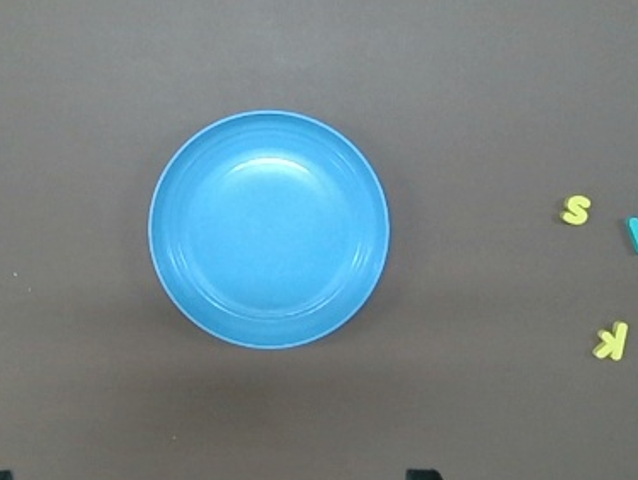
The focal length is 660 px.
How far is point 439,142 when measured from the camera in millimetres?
569

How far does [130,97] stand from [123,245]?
5.00 inches

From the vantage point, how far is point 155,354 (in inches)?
22.61

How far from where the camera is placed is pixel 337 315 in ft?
1.827

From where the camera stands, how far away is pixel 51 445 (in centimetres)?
57.8

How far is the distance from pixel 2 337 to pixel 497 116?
0.471 meters

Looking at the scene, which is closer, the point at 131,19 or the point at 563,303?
the point at 131,19

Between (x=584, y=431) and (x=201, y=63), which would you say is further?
(x=584, y=431)

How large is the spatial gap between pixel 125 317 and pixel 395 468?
0.278 metres

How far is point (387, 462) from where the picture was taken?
601mm

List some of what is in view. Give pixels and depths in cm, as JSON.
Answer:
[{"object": "blue plate", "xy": [269, 230], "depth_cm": 56.1}]

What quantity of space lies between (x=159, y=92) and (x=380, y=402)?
1.088ft

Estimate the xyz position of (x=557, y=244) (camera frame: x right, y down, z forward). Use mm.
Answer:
(203, 4, 587)

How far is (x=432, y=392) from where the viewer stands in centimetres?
59.6

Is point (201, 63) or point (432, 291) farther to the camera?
point (432, 291)

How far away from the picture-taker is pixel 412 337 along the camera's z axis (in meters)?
0.588

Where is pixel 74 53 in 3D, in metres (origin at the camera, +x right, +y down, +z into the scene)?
(-0.207, -0.157, 0.537)

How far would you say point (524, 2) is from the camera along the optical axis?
22.03 inches
